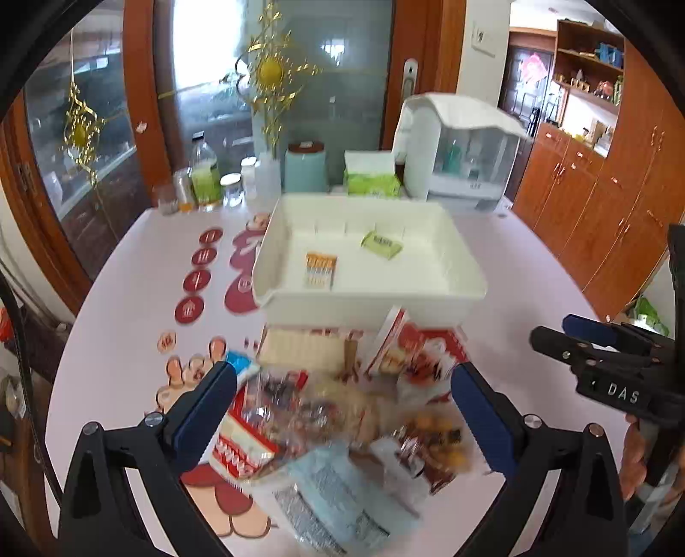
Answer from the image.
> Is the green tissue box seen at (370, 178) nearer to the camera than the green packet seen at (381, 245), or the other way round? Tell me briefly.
It looks like the green packet is nearer.
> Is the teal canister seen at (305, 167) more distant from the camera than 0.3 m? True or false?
true
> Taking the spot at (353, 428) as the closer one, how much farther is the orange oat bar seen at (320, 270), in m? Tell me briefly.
The orange oat bar seen at (320, 270) is 0.169 m farther back.
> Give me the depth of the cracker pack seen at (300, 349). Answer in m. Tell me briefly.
Depth: 0.326 m.
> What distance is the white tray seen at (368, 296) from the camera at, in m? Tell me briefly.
The camera is 0.303 m from the white tray seen at (368, 296).
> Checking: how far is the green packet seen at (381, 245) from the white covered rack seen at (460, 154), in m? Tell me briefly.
Looks like 0.298 m.
